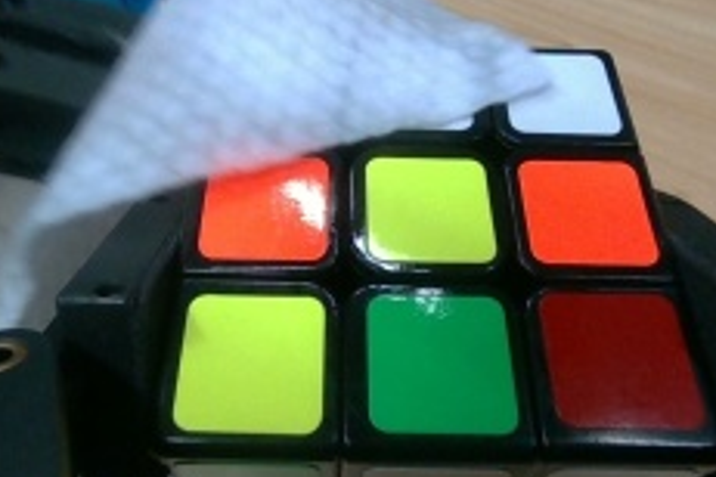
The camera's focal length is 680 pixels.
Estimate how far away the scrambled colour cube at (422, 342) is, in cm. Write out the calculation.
Physical size ≈ 6.4 cm
Endpoints: (159, 430), (671, 260)
Size in pixels = sqrt((671 - 159)^2 + (430 - 260)^2) = 539 px
Distance = focal length * physical size / size in pixels = 680 * 6.4 / 539 = 8.1 cm
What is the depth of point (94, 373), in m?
0.072
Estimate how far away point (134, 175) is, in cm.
10.0
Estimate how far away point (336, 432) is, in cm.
7.2
